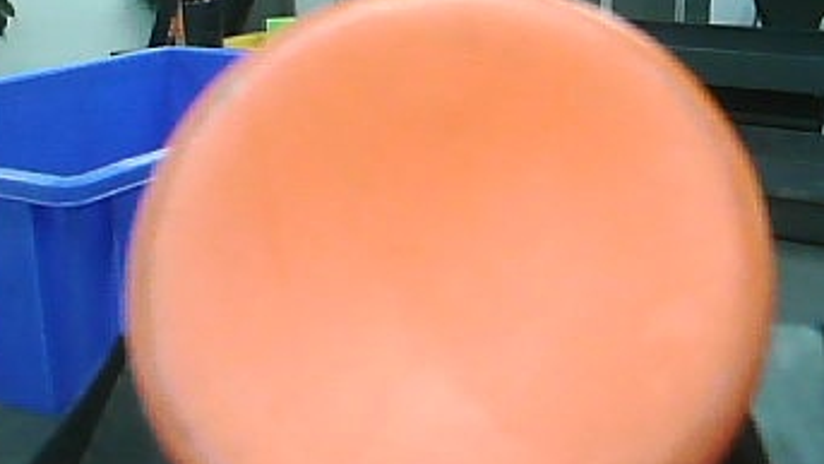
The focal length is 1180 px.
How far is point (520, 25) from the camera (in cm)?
9.1
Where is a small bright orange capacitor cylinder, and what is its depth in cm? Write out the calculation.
Location: (450, 292)
Opposite edges: (179, 131), (723, 453)
Apparent size = √((723 - 179)² + (453 - 131)²) = 632 px
Actual size ≈ 4.5 cm
Distance = focal length · actual size / apparent size = 1180 · 4.5 / 632 = 8.4 cm
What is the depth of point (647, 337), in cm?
8.0
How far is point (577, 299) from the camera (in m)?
0.08
